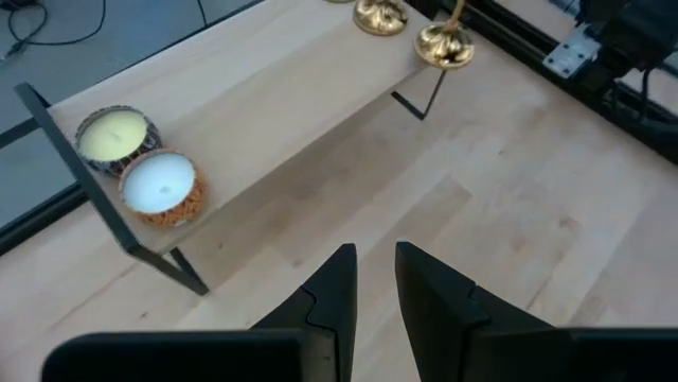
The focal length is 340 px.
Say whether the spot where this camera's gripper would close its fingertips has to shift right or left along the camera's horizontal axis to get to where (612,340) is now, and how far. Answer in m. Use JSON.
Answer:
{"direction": "right", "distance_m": 0.017}

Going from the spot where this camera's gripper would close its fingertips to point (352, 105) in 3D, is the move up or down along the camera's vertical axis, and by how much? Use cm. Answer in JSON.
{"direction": "up", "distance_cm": 11.2}

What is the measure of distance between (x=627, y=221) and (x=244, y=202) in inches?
21.39

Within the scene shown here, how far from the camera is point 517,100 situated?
573 mm

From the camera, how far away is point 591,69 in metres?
0.555

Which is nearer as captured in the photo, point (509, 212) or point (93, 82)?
point (509, 212)

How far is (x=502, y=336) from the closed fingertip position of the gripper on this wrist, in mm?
63

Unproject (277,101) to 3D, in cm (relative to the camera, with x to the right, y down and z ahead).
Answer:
(-6.7, -9.6, 35.5)

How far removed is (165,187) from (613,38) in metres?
0.618

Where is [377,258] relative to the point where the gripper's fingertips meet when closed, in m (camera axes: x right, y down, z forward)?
(0.036, 0.063, 0.332)

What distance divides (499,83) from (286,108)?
0.417 meters

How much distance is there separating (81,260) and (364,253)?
351mm

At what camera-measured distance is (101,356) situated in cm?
3.6

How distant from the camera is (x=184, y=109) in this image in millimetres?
343

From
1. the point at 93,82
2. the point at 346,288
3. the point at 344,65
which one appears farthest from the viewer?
the point at 93,82

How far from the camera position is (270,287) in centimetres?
41.7

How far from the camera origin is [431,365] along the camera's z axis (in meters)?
0.076

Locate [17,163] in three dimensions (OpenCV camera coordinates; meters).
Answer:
(-1.243, -0.117, 1.300)

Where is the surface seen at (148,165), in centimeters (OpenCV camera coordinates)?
(-15.7, -2.4, 27.6)

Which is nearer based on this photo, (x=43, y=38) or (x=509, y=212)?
(x=509, y=212)

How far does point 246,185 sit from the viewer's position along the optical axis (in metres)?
0.312

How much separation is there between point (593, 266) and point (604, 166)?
0.568ft

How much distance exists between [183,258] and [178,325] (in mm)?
79

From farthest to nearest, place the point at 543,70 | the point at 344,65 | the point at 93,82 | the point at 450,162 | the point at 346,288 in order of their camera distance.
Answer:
the point at 93,82
the point at 543,70
the point at 450,162
the point at 344,65
the point at 346,288

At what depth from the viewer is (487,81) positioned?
0.588 meters

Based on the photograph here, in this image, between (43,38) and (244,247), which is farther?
(43,38)

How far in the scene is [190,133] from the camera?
1.087 ft
